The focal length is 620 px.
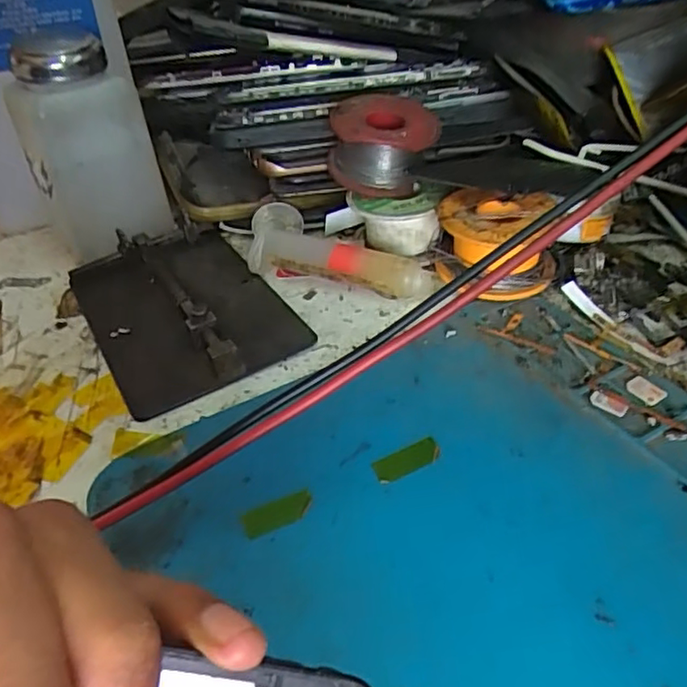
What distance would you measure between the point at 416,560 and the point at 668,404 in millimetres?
108

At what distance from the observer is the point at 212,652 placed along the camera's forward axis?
101mm

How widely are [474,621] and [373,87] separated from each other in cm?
25.2

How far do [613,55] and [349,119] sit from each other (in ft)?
0.49

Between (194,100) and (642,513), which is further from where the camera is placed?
(194,100)

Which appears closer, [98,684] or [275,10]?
[98,684]

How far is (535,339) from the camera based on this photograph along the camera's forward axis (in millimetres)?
248

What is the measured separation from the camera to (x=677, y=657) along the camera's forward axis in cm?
15.4

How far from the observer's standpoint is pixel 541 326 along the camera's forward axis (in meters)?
0.26

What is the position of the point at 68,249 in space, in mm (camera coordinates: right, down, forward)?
(-149, -51, 336)

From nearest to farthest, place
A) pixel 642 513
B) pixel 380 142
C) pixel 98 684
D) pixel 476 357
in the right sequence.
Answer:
1. pixel 98 684
2. pixel 642 513
3. pixel 476 357
4. pixel 380 142

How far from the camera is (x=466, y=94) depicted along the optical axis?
1.062ft

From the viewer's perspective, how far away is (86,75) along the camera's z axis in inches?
11.31

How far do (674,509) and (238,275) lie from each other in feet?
0.69

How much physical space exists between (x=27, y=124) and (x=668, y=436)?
301mm

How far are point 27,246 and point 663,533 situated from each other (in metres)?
0.34

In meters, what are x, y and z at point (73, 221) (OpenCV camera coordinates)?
(-0.138, -0.062, 0.317)

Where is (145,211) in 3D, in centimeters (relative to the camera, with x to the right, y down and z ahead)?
(-10.3, -6.9, 32.1)

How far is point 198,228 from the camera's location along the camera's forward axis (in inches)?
12.91

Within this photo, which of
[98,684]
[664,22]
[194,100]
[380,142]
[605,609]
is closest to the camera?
[98,684]

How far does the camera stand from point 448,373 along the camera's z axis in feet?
0.78

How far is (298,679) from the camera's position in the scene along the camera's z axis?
0.359ft

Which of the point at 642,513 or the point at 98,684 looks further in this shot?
the point at 642,513
